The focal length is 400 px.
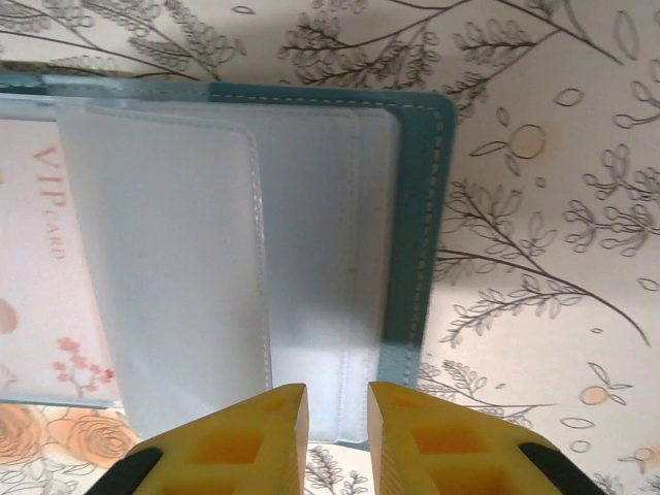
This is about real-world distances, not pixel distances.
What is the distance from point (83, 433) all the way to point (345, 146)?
143 millimetres

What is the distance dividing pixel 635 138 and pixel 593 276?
3.9 centimetres

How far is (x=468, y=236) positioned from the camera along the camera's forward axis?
0.114 meters

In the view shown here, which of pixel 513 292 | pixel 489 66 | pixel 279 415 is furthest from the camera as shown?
pixel 513 292

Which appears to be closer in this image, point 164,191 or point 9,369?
point 164,191

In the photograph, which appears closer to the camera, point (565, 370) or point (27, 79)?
point (27, 79)

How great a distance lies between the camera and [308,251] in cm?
9.9

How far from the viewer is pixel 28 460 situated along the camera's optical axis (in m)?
0.151

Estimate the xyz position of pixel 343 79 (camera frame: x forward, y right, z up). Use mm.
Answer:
(99, 3, 41)

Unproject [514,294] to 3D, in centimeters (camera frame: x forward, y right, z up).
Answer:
(12.0, 5.4, -1.4)

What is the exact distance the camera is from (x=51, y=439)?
14.7 centimetres

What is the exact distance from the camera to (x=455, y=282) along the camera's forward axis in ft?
0.390

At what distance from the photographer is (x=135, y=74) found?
0.329ft

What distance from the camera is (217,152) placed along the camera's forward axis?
8.8cm

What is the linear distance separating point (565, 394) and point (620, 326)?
29 millimetres

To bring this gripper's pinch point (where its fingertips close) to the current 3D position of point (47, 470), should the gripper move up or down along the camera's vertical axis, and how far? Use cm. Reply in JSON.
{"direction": "down", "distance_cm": 5.0}

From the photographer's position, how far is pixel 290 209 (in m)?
0.094

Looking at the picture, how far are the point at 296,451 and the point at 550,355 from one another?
9.5 cm

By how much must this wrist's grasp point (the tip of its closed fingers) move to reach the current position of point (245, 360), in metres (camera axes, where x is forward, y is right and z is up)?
(0.017, -0.025, 0.005)

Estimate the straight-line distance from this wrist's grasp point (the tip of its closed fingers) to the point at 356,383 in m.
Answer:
0.035

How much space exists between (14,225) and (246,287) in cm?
6.7

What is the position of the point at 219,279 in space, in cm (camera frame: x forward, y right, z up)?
(9.9, -2.8, -0.8)

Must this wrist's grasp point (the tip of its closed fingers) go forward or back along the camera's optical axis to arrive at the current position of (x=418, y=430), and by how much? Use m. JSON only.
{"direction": "back", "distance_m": 0.023}

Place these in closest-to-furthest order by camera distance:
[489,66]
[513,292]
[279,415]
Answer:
[279,415] → [489,66] → [513,292]

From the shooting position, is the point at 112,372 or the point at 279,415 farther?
the point at 112,372

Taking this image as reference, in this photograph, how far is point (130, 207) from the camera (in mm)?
95
